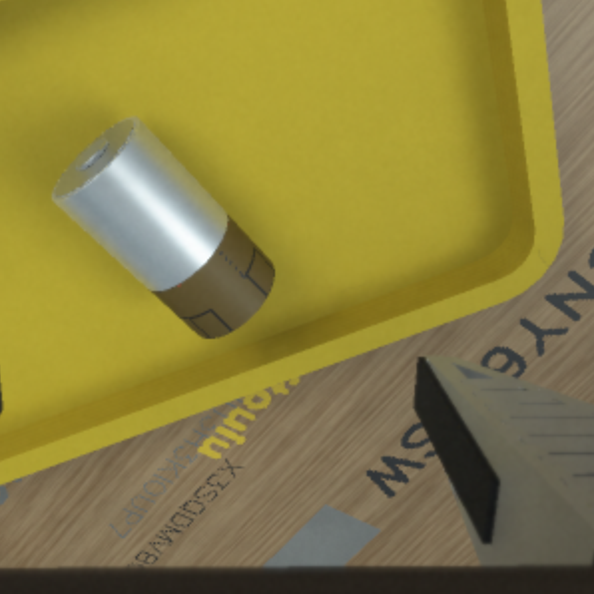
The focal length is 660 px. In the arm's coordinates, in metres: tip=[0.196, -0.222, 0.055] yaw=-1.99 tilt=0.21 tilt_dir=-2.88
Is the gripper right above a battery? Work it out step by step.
Battery: pixel (166, 230)
Going straight down, the gripper lands at: (182, 239)
Gap right in the picture ≈ -0.003 m
Gap up in the picture ≈ 0.003 m
Picture right, in the arm's axes = (cos(yaw), sin(yaw)) = (cos(-1.99), sin(-1.99)) = (-0.407, -0.913)
Picture up, in the arm's axes = (-sin(yaw), cos(yaw)) = (0.913, -0.407)
Move = gap right * picture right + gap up * picture up = -0.003 * (-0.407, -0.913) + 0.003 * (0.913, -0.407) = (0.004, 0.002) m
New position = tip + move = (0.196, -0.222) + (0.004, 0.002) = (0.200, -0.220) m
Length of the move = sqrt(0.004^2 + 0.002^2) = 0.004 m
Lined up (within 0.02 m)? 0.004 < 0.02, so yes
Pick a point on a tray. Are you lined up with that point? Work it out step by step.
Tray: pixel (240, 54)
Going straight down, the gripper lands at: (182, 239)
Gap right in the picture ≈ 0.016 m
Gap up in the picture ≈ 0.035 m
Picture right, in the arm's axes = (cos(yaw), sin(yaw)) = (cos(-1.99), sin(-1.99)) = (-0.407, -0.913)
Picture up, in the arm's axes = (-sin(yaw), cos(yaw)) = (0.913, -0.407)
Move = gap right * picture right + gap up * picture up = 0.016 * (-0.407, -0.913) + 0.035 * (0.913, -0.407) = (0.025, -0.029) m
New position = tip + move = (0.196, -0.222) + (0.025, -0.029) = (0.221, -0.251) m
Length of the move = sqrt(0.025^2 + (-0.029)^2) = 0.038 m
Lined up (within 0.02 m)? 0.038 >= 0.02, so no
